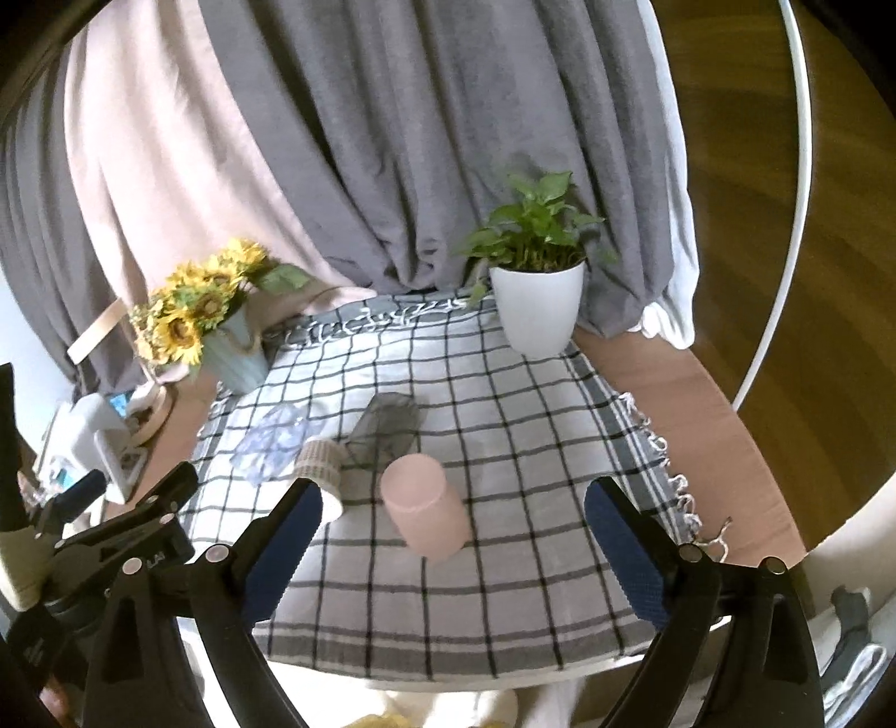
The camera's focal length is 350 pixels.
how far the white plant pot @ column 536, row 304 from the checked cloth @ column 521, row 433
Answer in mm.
175 mm.

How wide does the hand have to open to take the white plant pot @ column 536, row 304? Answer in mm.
118 mm.

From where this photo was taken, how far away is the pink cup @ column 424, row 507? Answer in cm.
26.2 cm.

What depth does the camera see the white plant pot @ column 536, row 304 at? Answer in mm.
451 mm.

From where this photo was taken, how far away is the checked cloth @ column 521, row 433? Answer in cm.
42.5 cm.

